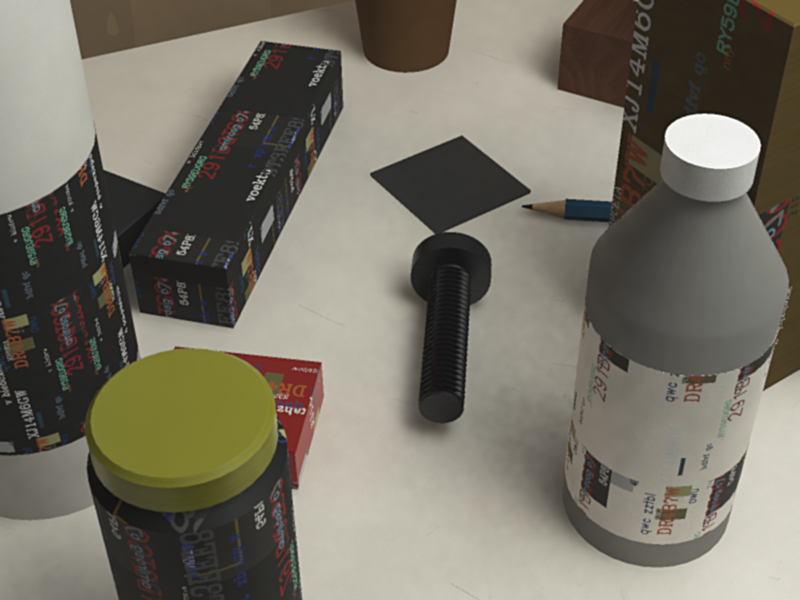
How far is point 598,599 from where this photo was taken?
0.50 meters

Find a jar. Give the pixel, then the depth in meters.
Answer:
(193, 480), 0.372 meters

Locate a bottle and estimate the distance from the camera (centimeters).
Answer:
[674, 353], 43.6 centimeters

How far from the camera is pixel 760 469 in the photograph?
1.804ft

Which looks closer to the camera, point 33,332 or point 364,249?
point 33,332

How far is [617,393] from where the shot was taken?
18.14 inches

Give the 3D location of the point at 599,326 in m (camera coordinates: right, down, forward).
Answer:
(0.069, 0.009, 0.454)

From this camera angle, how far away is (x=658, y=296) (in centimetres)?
43.0

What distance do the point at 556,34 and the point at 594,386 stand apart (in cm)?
39.4

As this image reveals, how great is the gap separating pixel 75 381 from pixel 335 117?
0.29m

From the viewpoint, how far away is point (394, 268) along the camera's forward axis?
648mm

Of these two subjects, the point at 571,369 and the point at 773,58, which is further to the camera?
the point at 571,369

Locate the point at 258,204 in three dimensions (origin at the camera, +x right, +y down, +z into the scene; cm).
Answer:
(-6.8, -4.6, 62.4)

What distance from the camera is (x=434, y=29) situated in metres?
0.76

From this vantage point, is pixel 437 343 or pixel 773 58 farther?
pixel 437 343

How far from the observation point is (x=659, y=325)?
431mm

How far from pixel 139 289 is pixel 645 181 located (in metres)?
0.24

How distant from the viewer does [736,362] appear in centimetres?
44.0
